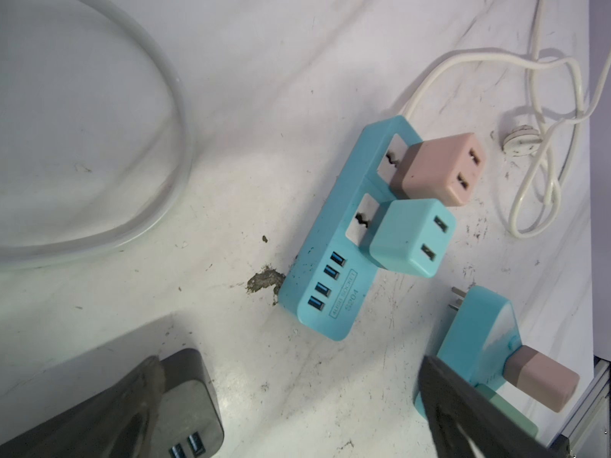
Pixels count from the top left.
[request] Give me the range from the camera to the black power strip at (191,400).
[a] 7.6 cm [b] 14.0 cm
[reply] [b] 14.0 cm
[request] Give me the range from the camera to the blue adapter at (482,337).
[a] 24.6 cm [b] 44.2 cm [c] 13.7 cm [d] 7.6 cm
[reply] [a] 24.6 cm
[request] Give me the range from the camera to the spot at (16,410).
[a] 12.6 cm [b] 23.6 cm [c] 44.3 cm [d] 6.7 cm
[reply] [a] 12.6 cm
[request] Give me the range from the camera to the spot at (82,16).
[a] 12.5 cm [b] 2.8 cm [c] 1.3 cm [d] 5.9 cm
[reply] [a] 12.5 cm
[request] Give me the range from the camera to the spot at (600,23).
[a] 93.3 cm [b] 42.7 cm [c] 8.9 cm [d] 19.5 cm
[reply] [b] 42.7 cm
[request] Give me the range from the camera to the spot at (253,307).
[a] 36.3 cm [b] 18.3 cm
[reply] [b] 18.3 cm
